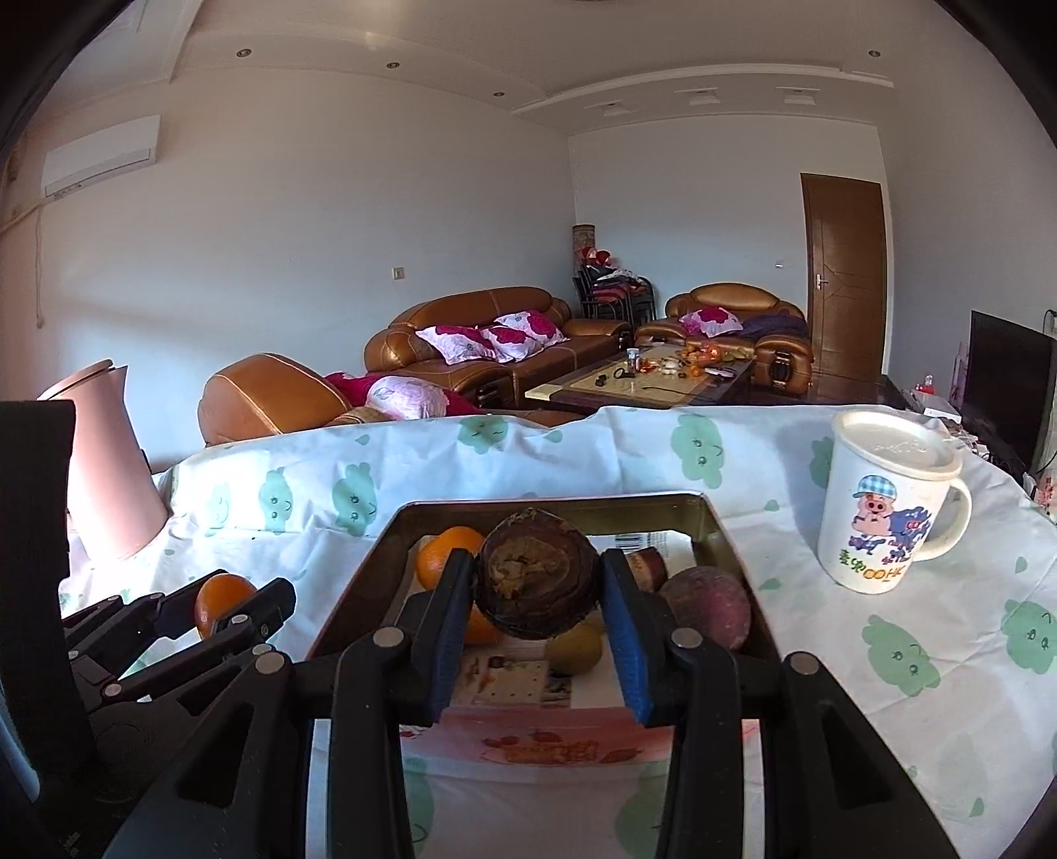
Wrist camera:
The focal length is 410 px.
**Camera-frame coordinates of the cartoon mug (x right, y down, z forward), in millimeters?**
(188, 14, 160)

